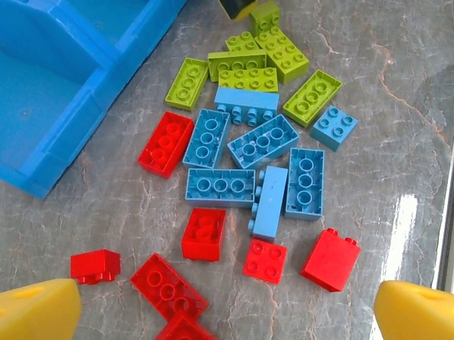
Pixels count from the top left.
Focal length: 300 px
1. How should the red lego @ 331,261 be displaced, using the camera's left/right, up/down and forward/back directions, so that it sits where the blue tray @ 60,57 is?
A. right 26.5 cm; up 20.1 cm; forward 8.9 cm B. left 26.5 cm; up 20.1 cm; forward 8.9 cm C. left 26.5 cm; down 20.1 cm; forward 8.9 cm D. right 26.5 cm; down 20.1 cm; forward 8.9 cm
B
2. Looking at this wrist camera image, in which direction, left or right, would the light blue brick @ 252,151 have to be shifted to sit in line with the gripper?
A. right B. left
B
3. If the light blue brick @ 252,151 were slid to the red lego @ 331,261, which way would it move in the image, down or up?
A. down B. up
A
